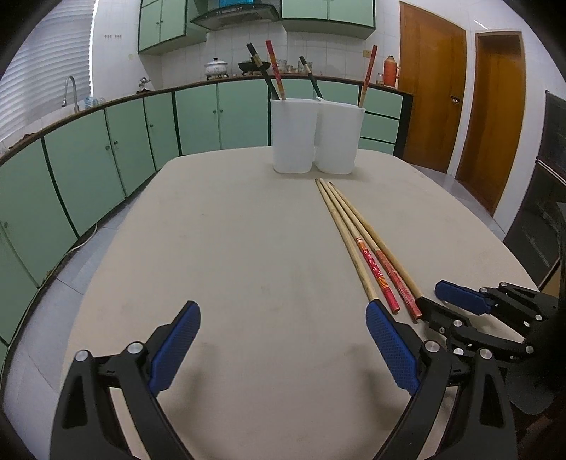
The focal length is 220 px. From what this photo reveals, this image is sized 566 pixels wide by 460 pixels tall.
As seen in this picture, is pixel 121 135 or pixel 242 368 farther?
pixel 121 135

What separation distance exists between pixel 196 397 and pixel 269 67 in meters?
2.238

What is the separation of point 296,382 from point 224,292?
0.088m

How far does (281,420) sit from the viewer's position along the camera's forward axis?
0.092 metres

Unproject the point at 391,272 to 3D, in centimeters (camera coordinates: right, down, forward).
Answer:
(9.8, 2.9, 17.6)

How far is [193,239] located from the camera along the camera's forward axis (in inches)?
8.41

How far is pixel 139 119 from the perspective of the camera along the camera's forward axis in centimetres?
120.5

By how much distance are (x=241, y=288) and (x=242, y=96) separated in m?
1.867

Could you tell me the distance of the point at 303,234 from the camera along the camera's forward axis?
224mm

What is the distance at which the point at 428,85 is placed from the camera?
1.472 m

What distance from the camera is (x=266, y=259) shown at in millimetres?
194

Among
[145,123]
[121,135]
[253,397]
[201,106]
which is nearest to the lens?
[253,397]

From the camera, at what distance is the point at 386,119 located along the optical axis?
4.747 ft

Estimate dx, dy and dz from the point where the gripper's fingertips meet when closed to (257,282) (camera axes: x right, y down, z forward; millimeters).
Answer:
(-20, -1, 43)

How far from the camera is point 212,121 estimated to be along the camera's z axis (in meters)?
1.684

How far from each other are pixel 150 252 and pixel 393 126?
6.331ft

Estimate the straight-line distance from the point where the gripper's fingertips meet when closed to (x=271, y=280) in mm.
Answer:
46

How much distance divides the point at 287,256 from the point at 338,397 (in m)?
0.128

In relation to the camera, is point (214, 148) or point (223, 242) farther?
point (214, 148)

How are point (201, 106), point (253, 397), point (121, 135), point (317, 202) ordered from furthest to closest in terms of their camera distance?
point (201, 106) → point (121, 135) → point (317, 202) → point (253, 397)

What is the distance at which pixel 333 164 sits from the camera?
34.4 centimetres

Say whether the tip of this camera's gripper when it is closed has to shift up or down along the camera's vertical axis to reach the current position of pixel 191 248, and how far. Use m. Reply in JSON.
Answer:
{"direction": "up", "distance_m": 0.027}

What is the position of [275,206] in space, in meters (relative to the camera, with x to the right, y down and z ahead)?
(-0.009, -0.041, 0.263)

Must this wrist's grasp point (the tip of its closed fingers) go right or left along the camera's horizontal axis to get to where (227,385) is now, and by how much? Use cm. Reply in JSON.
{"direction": "left", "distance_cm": 3.4}

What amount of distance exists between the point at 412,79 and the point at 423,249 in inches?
96.41

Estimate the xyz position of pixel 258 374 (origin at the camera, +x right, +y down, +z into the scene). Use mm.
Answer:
(-15, 83, 115)

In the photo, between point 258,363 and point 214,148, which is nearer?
point 258,363
